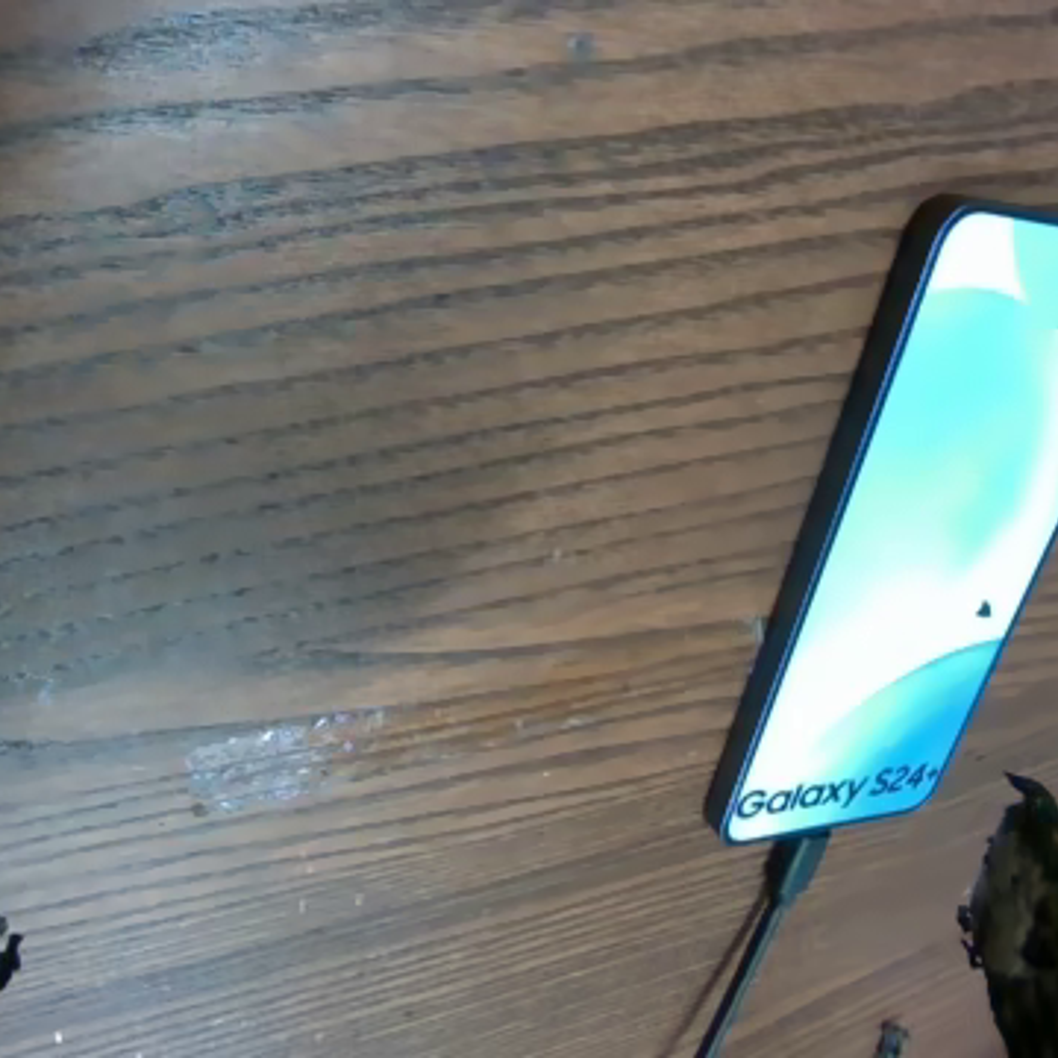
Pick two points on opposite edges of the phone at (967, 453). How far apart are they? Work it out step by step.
Physical span: about 15.5 cm
Edges: (830, 827), (1056, 215)
Span in the image = sqrt((1056 - 830)^2 + (827 - 215)^2) = 652 px
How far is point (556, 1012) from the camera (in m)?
0.256
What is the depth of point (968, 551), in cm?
22.1
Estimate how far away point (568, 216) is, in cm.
15.4
